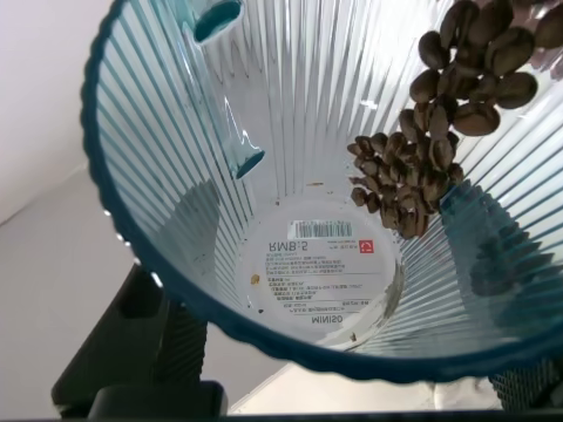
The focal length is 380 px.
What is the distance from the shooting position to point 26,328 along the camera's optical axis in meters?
0.489

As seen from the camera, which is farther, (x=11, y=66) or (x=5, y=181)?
(x=5, y=181)

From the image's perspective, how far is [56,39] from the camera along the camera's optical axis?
1.405 ft

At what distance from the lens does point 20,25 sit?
40.6 cm

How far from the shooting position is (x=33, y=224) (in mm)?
576

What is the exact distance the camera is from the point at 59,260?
1.769ft

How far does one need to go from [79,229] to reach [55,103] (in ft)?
0.581

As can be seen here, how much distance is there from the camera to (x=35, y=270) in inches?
21.09

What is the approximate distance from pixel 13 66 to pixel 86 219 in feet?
0.731

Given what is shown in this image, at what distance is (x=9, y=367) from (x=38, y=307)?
7.4 cm

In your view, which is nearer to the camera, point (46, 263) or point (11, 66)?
point (11, 66)

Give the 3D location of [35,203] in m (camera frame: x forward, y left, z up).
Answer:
(0.594, 0.376, 0.012)

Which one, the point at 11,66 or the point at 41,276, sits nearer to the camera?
the point at 11,66

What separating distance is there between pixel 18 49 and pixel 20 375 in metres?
0.370

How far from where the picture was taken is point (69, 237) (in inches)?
21.92

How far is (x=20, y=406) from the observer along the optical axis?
1.410 ft

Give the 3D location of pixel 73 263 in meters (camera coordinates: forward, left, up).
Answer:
(0.534, 0.287, -0.072)
